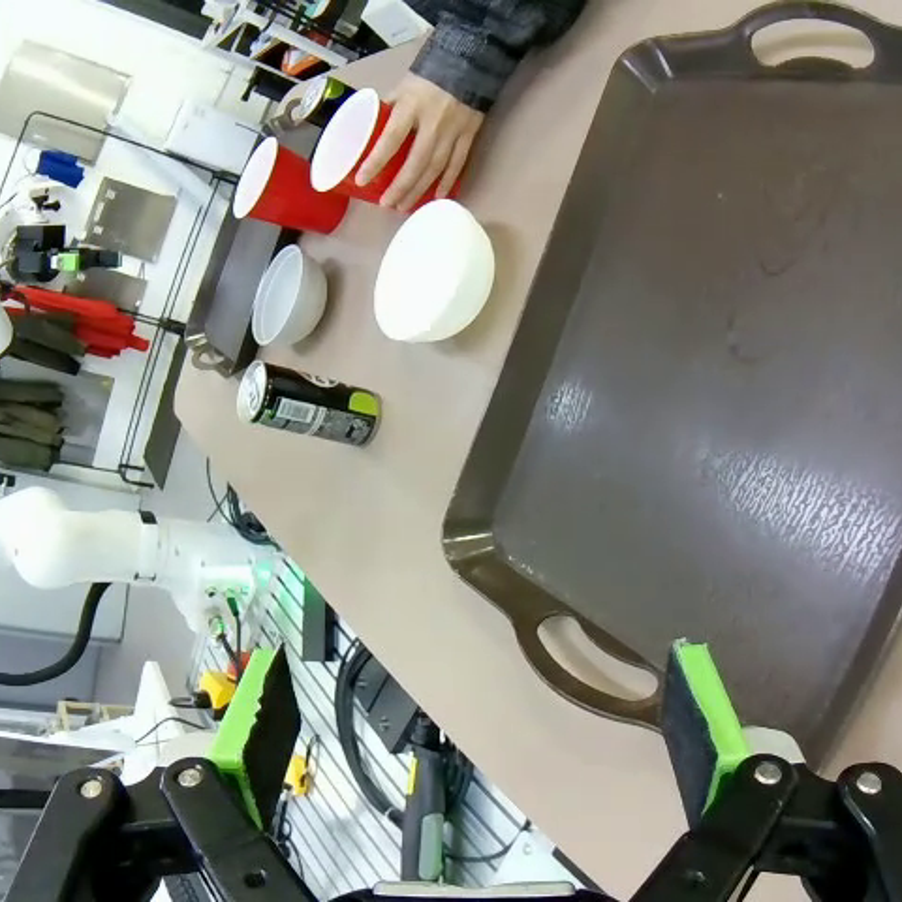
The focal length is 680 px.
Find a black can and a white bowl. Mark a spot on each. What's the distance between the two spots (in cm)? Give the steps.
Black can: pixel (279, 399), depth ≈ 52.5 cm
White bowl: pixel (436, 267), depth ≈ 47.8 cm
Difference in the image plane ≈ 15.6 cm
Depth difference = 52.5 - 47.8 = 4.7 cm
Straight-line distance = √(difference in the image plane² + depth difference²) = √(15.6² + 4.7²) = 16.3 cm
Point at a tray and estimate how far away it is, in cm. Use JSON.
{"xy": [716, 451], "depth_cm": 34.0}
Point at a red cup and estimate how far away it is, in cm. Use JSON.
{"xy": [275, 192], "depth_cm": 66.6}
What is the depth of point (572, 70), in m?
0.481
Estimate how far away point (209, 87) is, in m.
3.642
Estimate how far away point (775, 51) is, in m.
0.336
